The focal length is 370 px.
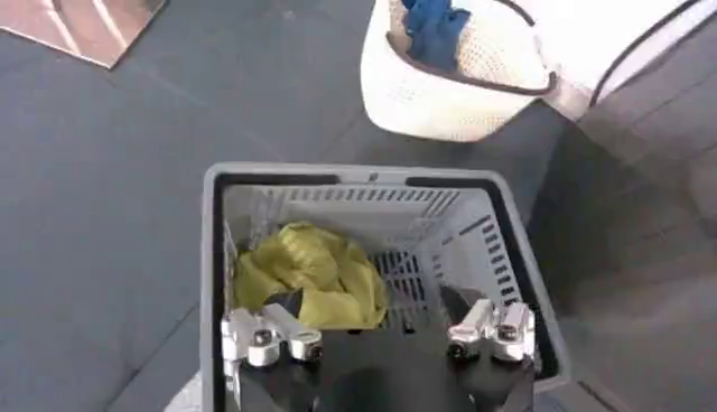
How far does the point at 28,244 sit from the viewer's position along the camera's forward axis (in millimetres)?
546

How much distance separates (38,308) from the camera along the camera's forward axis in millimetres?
514

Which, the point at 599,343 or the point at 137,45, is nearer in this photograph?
the point at 599,343

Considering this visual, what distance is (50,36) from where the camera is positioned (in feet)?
2.36

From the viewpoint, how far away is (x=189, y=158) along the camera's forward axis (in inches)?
27.03

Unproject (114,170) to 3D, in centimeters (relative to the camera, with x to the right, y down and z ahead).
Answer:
(-42.2, -6.9, 63.3)

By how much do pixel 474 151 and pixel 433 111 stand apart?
20.4cm

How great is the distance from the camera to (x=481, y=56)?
0.99m

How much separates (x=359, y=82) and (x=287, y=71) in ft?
0.58

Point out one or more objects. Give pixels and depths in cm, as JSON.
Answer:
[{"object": "yellow-green cloth", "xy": [315, 286], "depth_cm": 54.6}]

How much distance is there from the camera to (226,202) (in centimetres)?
49.1

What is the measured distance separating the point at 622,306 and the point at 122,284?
2.403 ft

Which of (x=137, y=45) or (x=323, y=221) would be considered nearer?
(x=323, y=221)

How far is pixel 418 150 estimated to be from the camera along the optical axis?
0.88 metres

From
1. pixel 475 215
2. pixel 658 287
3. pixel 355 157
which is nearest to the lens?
pixel 658 287

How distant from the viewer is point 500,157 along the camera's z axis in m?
0.97

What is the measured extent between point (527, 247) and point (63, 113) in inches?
32.16

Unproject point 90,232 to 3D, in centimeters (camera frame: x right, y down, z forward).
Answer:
(-42.4, 3.4, 57.8)
